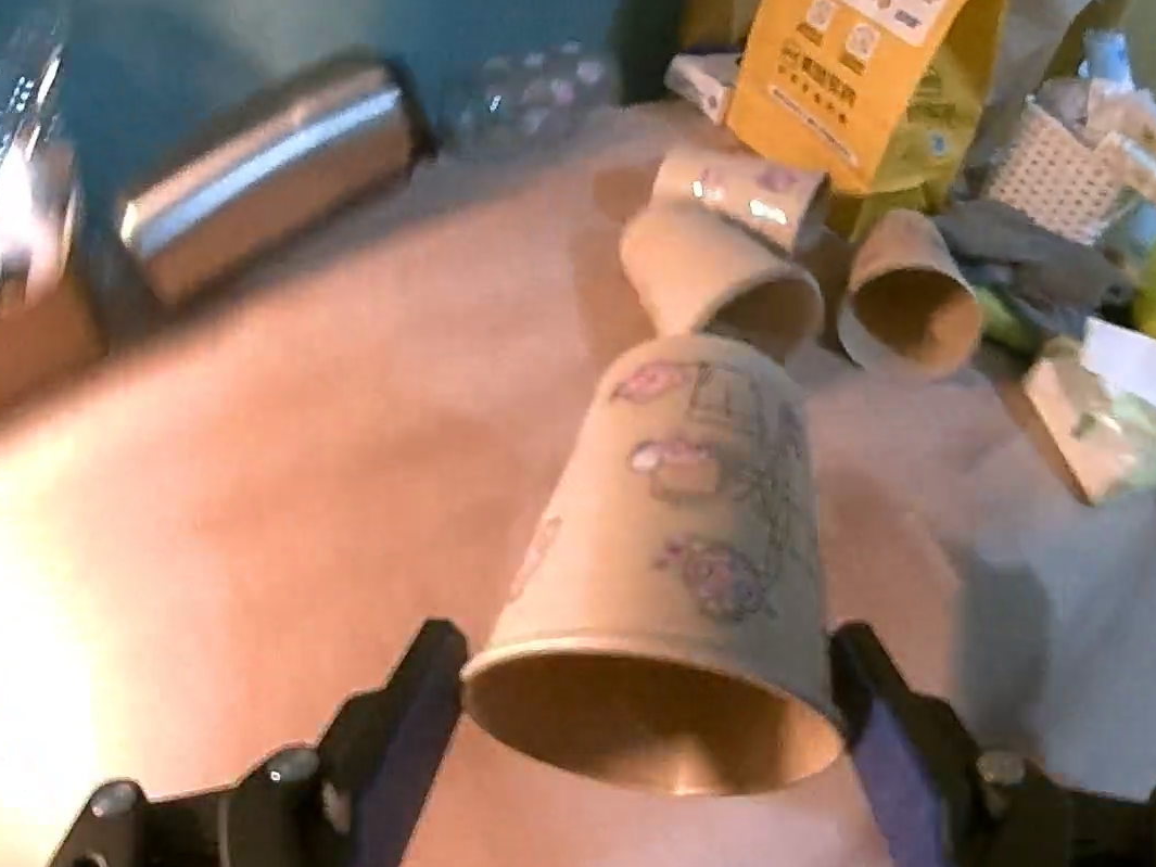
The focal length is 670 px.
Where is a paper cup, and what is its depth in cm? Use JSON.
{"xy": [655, 649], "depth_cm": 8.5}
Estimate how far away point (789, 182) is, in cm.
30.1
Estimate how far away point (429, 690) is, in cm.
9.6
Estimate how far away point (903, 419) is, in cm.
31.9
